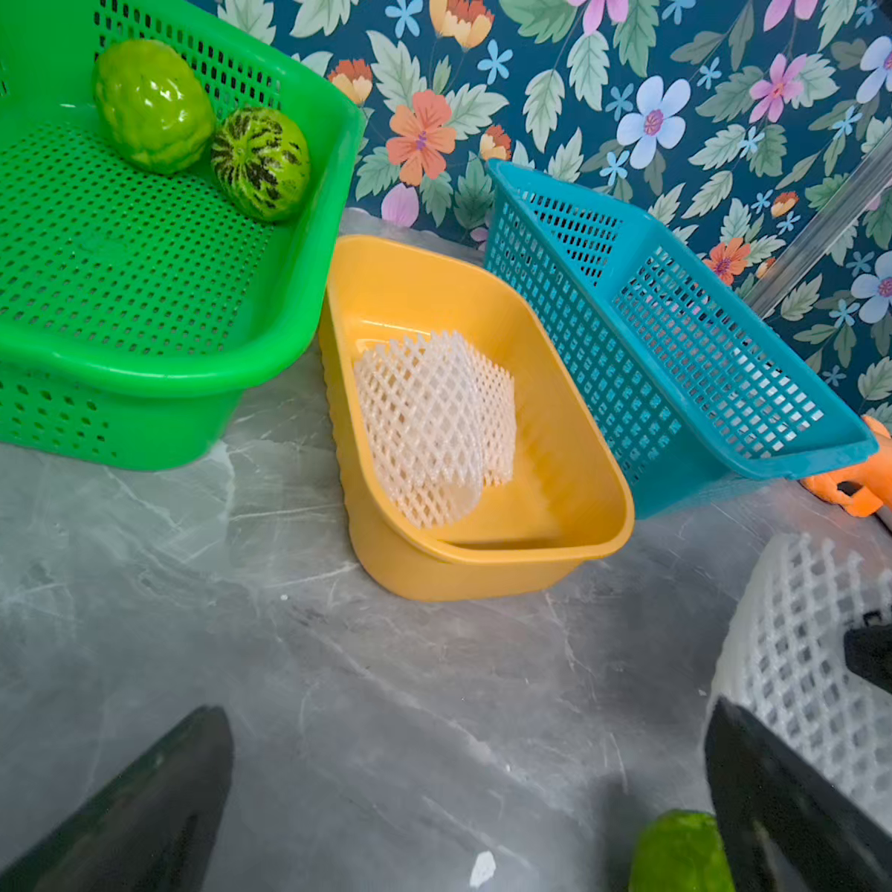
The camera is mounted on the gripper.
In the end effector's frame, where vertically is the green basket at pixel (34, 295) compared with the gripper's line of pointing in centimeters? Round it. Reply in plain English.
Answer: 4 centimeters up in the wrist view.
After a 43 centimeters push forward along its pointing axis, is the end effector still shy of the blue basket at pixel (683, 438)? Yes or no?
Answer: no
How far does the blue basket at pixel (683, 438) sit to either side of the jaws in centimeters? Round it. Reply in plain English.
Answer: About 13 centimeters to the right, I think.
how much further does the gripper need to advance to be level with the green basket at pixel (34, 295)
Give it in centimeters. Round it. Reply in plain English.
Answer: Close to 22 centimeters.
